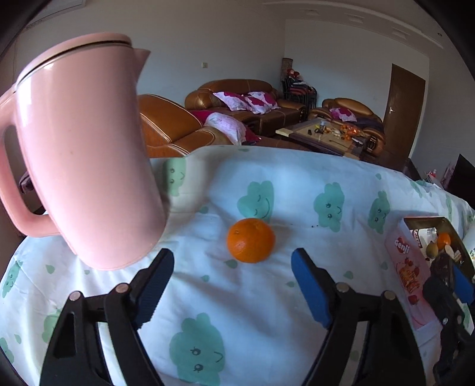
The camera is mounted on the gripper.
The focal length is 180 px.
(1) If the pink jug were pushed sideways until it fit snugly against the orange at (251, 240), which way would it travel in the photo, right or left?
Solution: right
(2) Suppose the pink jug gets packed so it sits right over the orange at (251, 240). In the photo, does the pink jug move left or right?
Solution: right
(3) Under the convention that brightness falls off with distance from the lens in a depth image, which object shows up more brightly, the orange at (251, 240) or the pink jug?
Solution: the pink jug
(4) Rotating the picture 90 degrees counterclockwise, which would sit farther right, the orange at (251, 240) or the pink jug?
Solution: the orange
